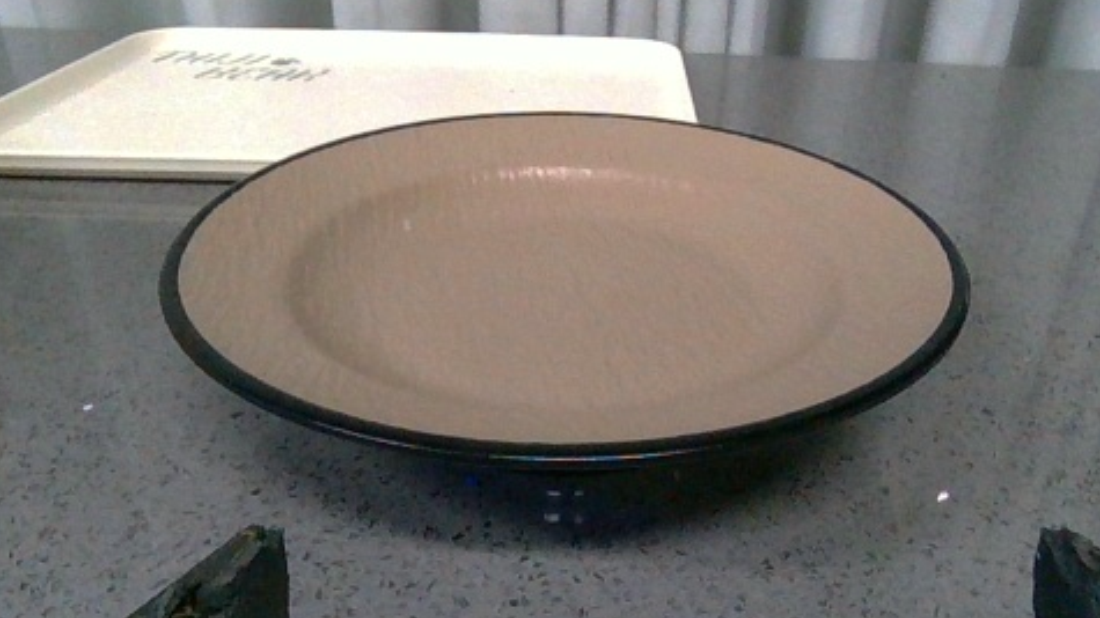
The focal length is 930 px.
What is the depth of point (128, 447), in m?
0.257
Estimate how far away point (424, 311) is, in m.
0.287
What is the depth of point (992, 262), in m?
0.375
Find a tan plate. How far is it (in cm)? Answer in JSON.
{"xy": [515, 290], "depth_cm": 30.0}
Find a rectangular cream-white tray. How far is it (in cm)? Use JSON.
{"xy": [186, 105], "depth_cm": 54.4}
